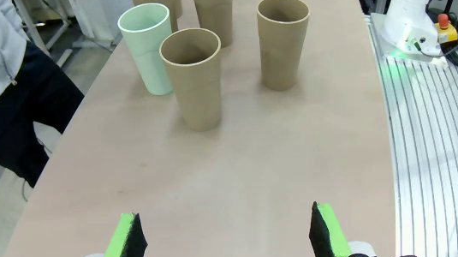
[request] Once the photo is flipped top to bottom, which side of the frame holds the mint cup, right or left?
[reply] Left
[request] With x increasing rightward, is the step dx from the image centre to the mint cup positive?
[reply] No
